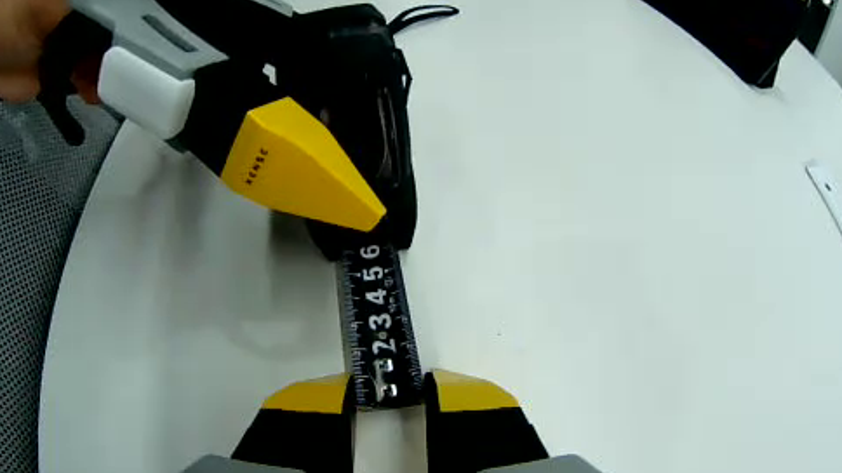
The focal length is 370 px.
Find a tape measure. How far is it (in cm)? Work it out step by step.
Pixel: (378, 334)
Edges: (342, 335), (409, 321)
Size in pixels = sqrt((409 - 342)**2 + (335 - 321)**2) = 68 px
Physical size ~ 2.4 cm
Depth = focal length * physical size / size in pixels = 370 * 2.4 / 68 = 13.1 cm
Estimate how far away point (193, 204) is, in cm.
18.8
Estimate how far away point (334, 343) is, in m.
0.136
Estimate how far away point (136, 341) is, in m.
0.139
